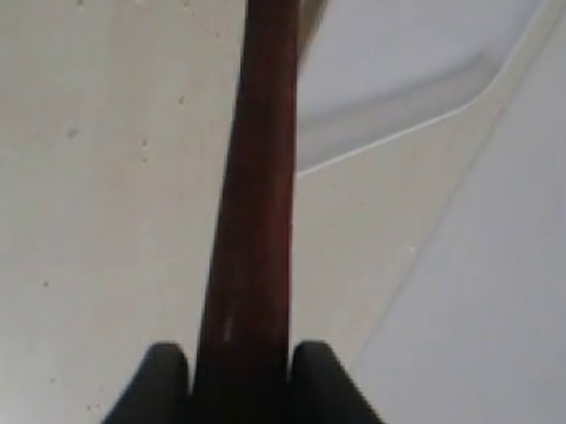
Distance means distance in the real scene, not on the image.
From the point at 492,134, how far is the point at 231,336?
48.9 centimetres

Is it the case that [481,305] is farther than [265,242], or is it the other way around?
[481,305]

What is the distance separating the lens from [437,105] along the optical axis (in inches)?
17.28

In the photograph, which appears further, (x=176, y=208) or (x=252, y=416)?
(x=176, y=208)

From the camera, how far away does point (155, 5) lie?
239 millimetres

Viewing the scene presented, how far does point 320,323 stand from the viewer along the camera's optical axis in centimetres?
59.7

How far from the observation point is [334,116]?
14.79 inches

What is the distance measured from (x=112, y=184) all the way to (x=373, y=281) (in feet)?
1.188

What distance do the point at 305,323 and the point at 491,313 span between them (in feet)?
0.498

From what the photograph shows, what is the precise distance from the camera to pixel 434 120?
1.446 ft

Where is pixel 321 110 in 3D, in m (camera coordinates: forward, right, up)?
(0.362, 0.018, 0.046)

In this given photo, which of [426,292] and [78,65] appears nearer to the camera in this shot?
[78,65]

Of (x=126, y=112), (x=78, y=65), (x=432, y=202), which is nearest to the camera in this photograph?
(x=78, y=65)

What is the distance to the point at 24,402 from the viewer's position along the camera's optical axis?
35.5 cm

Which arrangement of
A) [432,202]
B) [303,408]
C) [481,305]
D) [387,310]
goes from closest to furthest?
[303,408] → [432,202] → [481,305] → [387,310]

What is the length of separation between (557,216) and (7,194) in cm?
40.5

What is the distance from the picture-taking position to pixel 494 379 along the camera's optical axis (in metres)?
0.641

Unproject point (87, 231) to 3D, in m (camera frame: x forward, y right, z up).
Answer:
(0.297, -0.074, -0.007)

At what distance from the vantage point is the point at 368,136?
1.318ft

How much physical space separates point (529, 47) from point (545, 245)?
0.143 meters

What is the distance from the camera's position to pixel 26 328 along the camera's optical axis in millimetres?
314

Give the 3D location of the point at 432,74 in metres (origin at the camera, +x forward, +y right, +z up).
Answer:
(0.423, 0.079, 0.073)

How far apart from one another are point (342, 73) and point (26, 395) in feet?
0.659
